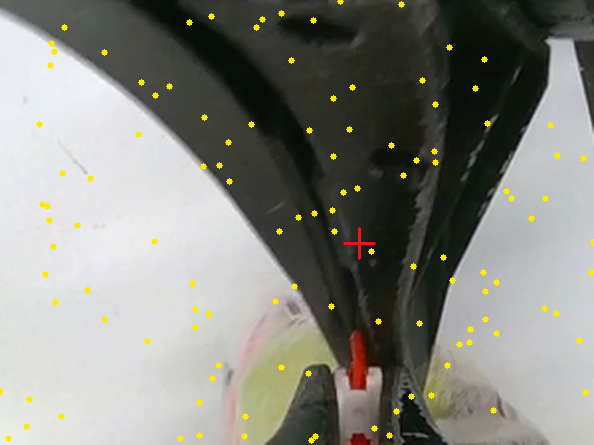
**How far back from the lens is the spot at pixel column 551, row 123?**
40.2cm

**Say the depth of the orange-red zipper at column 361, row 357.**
14.1cm

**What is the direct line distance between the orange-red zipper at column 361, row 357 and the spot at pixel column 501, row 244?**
26.8cm

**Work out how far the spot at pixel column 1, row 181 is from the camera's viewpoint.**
52.0cm

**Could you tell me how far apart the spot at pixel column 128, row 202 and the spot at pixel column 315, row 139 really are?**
38.8cm

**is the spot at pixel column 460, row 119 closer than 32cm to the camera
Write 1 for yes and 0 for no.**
1

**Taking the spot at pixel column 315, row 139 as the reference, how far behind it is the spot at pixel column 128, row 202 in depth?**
37.4cm

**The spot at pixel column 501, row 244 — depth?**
39.2cm

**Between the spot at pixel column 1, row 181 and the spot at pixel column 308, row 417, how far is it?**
45.3cm

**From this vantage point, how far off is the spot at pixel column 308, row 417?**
11.3cm

